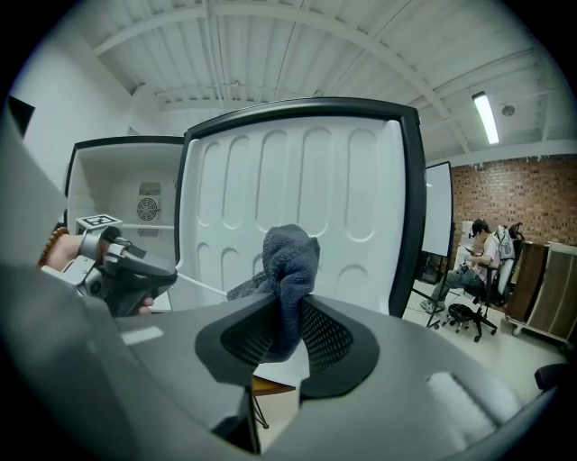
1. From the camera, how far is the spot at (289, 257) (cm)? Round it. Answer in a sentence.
The spot at (289, 257) lies at roughly 10 centimetres from the camera.
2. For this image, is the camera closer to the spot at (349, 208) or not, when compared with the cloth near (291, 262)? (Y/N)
N.
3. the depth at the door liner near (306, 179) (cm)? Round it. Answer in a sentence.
The door liner near (306, 179) appears at a camera distance of 18 centimetres.
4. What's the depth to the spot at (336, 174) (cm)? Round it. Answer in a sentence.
From where the picture was taken, the spot at (336, 174) is about 17 centimetres away.
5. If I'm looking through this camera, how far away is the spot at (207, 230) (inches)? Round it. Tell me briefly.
The depth of the spot at (207, 230) is 8 inches.
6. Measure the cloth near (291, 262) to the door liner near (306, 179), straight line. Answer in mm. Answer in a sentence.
Measured in 3D, the distance from the cloth near (291, 262) to the door liner near (306, 179) is 124 millimetres.
